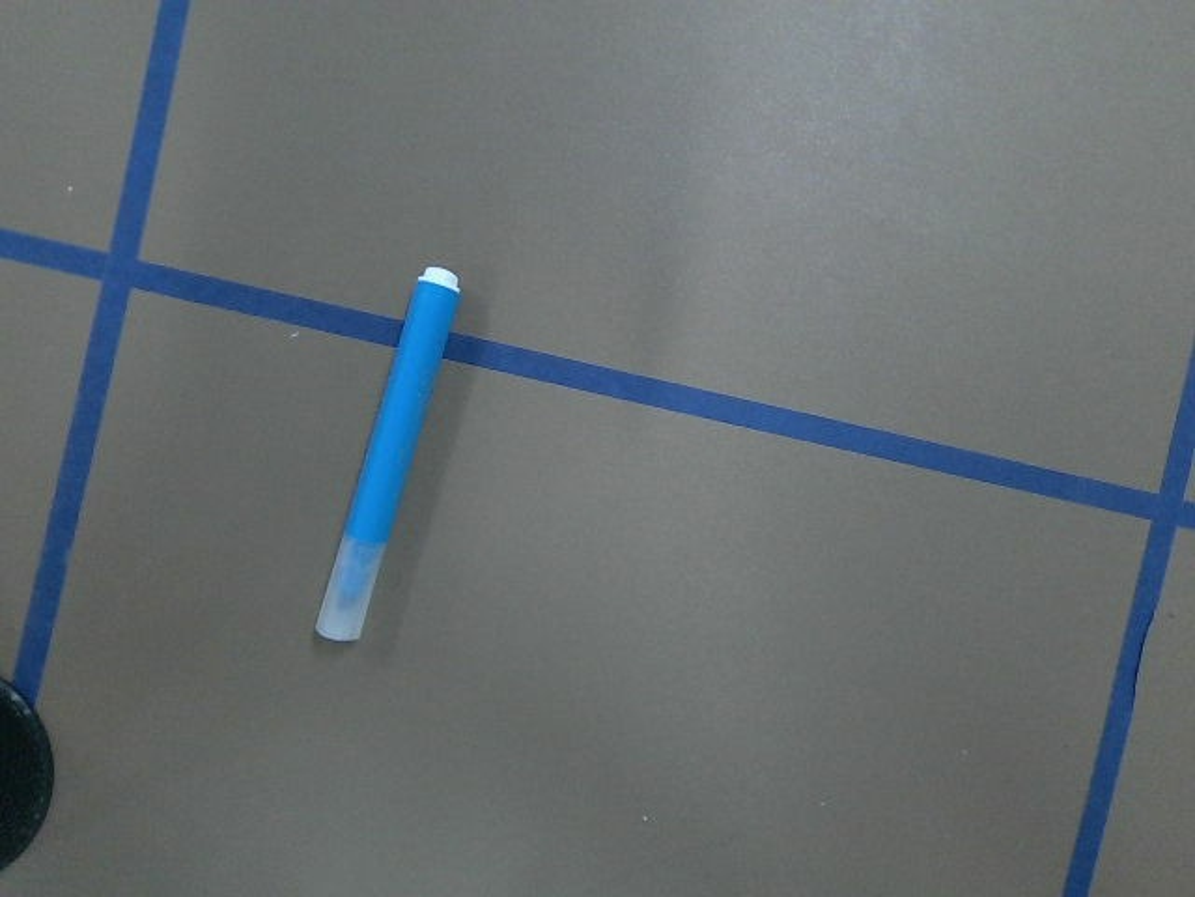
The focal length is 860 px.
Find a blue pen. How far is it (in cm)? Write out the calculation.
Pixel: (391, 458)
Opposite edges: (335, 640), (444, 269)
Span in pixels = √((444 - 335)² + (640 - 269)²) = 387 px
Real span ≈ 13.4 cm
Depth = focal length × real span / span in pixels = 860 × 13.4 / 387 = 29.8 cm
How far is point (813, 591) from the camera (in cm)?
31.8
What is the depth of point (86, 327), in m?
0.30
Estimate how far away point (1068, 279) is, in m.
0.32
